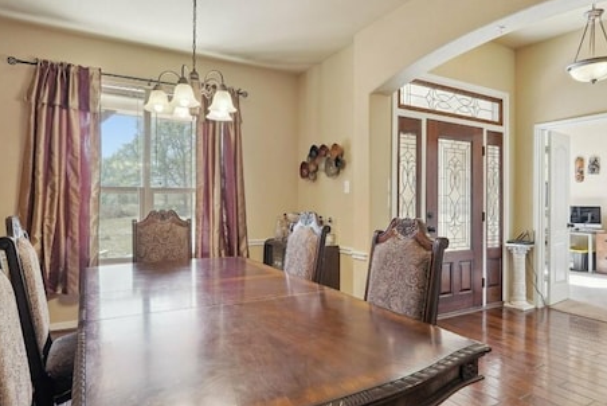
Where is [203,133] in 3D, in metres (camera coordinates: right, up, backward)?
(-1.04, 0.72, -4.03)

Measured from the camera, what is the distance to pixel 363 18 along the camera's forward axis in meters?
3.26

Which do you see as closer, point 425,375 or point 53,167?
point 425,375

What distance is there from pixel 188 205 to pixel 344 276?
70.4 inches

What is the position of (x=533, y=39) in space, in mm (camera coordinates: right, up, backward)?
(2626, 1859, -4335)

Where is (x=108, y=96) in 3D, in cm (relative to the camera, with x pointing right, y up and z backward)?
(-190, 104, -376)

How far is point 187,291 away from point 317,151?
8.27 ft

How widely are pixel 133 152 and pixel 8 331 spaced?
120 inches

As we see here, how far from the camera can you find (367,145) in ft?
11.5

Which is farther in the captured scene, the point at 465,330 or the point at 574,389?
the point at 465,330

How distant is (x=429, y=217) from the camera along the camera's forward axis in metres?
4.02

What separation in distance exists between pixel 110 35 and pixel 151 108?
1.72 meters

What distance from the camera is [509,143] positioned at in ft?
15.1

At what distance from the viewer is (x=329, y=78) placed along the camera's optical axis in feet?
13.7

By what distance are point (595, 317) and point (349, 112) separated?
3.38 m

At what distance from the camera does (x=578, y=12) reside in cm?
366

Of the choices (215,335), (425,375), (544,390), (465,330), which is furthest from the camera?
(465,330)

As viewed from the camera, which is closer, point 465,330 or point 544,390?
point 544,390

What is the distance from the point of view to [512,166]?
4606 millimetres

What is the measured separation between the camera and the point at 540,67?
440 centimetres

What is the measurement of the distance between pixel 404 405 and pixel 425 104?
3.52m

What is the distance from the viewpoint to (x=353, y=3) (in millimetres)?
3008

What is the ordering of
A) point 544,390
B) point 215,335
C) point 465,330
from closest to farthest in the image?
point 215,335 → point 544,390 → point 465,330
